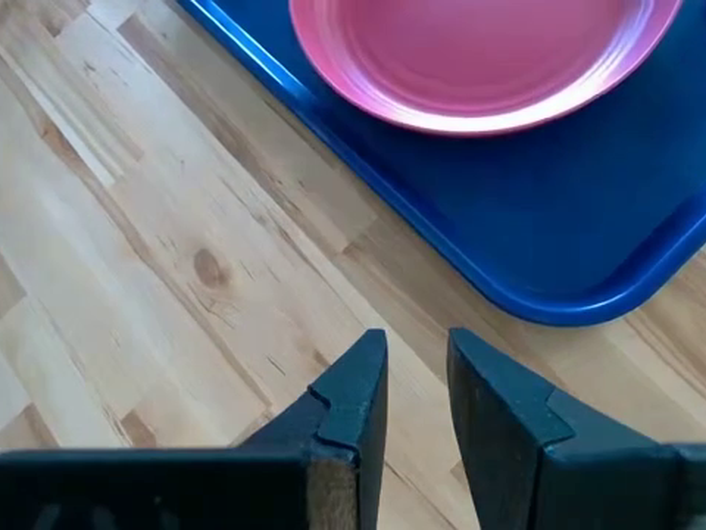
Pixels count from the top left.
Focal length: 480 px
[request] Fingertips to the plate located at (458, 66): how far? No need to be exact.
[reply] About 26 cm.
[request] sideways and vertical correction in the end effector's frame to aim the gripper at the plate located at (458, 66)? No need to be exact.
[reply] Right by 4 cm; up by 7 cm.
